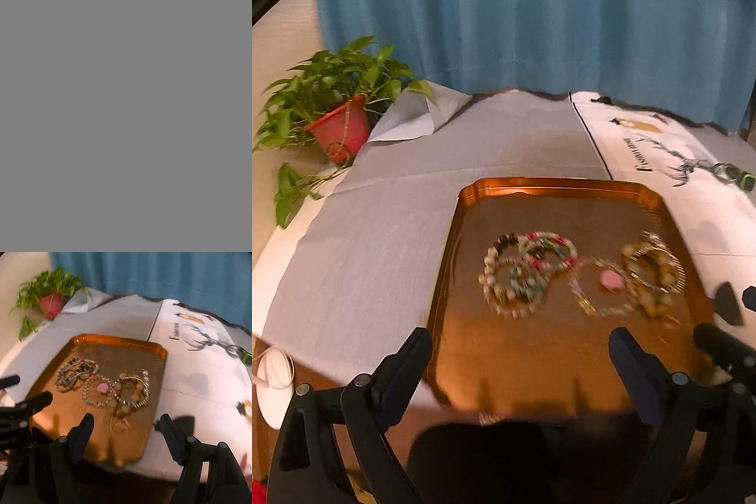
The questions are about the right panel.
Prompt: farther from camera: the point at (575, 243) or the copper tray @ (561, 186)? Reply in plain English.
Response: From the camera's viewpoint, the farther of the point at (575, 243) and the copper tray @ (561, 186) is the copper tray @ (561, 186).

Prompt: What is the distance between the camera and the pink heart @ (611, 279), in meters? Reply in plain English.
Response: As far as I can tell, the pink heart @ (611, 279) is 0.202 meters from the camera.

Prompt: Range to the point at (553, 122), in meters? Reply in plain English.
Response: The camera sees the point at (553, 122) at a depth of 0.439 meters.

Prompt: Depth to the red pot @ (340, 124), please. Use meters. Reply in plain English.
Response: The depth of the red pot @ (340, 124) is 0.358 meters.

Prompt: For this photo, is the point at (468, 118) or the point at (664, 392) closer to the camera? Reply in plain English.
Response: The nearer to the camera, of the point at (468, 118) and the point at (664, 392), is the point at (664, 392).

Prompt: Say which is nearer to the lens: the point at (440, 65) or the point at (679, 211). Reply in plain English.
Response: Checking the point at (440, 65) against the point at (679, 211), the one with less depth is the point at (679, 211).

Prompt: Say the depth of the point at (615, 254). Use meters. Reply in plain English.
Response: Relative to the camera, the point at (615, 254) sits at a depth of 0.223 meters.

